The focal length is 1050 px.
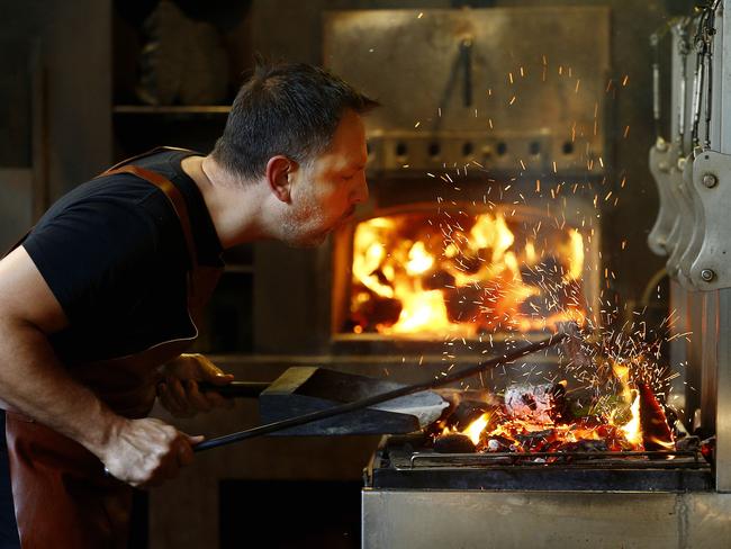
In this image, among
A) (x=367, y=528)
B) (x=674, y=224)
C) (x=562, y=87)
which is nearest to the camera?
(x=367, y=528)

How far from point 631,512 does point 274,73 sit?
1.35 m

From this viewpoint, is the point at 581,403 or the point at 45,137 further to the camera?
the point at 45,137

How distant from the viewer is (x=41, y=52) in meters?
4.82

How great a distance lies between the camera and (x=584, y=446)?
8.47 feet

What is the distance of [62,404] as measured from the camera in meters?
2.24

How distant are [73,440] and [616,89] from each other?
3.13 metres

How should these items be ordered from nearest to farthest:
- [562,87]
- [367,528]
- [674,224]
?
[367,528] < [674,224] < [562,87]

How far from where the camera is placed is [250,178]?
8.23 feet

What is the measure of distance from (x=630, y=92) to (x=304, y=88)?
257 centimetres

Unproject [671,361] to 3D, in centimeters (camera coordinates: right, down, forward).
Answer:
(115, 33, 394)

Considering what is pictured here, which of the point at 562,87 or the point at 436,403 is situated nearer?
the point at 436,403

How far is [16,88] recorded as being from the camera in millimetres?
4910

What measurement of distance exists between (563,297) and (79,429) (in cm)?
311

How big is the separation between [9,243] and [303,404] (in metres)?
2.82

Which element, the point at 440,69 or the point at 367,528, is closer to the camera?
the point at 367,528

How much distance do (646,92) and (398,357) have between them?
5.30 ft

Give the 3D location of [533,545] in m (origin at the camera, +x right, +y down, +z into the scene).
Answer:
(0.39, 0.64, 2.46)

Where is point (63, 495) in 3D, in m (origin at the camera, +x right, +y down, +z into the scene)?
(-0.70, 0.51, 2.42)

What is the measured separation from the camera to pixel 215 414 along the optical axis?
4.70 metres

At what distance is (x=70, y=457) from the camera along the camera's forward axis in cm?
246

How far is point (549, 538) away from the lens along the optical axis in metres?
2.46

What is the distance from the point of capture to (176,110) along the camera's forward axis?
4.83 meters
